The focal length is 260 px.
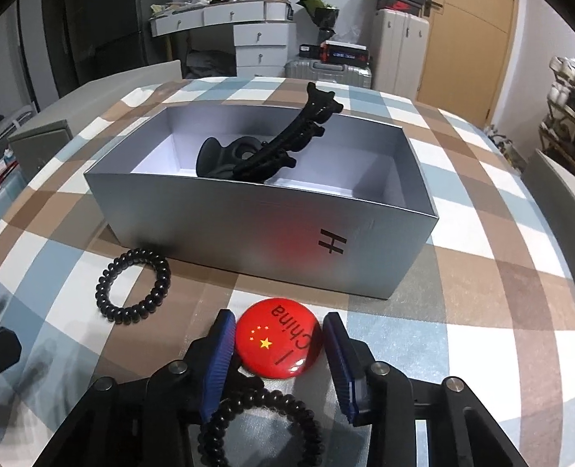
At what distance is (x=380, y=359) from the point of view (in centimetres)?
11.3

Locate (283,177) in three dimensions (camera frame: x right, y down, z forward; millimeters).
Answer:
(-3, -45, 205)

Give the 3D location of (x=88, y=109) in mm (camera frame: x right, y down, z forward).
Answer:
(-343, -225, 312)

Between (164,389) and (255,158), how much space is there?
0.112 meters

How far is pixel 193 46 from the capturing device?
162.0cm

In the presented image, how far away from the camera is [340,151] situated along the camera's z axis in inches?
7.04

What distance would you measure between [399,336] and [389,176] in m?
0.110

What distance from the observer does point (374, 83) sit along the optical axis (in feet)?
4.332

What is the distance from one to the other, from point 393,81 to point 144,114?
146.8cm

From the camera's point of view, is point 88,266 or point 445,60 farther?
point 445,60

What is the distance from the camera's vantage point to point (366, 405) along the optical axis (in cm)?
6.2

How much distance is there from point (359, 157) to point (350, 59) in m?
1.296

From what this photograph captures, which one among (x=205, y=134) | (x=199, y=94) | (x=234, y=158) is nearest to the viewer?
(x=234, y=158)

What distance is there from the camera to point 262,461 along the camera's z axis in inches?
3.09

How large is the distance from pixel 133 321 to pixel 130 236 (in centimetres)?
5.7

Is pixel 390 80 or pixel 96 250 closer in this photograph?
pixel 96 250

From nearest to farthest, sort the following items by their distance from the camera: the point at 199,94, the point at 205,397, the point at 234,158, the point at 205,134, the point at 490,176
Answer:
the point at 205,397, the point at 234,158, the point at 205,134, the point at 490,176, the point at 199,94

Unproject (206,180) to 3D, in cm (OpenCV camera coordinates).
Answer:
(-3.3, -2.2, 10.1)

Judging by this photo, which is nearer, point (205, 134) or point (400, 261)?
point (400, 261)

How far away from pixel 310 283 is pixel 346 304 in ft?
0.076

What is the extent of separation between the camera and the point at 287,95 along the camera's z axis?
0.380m

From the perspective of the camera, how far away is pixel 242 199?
10.5 cm

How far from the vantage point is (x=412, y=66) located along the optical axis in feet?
3.857
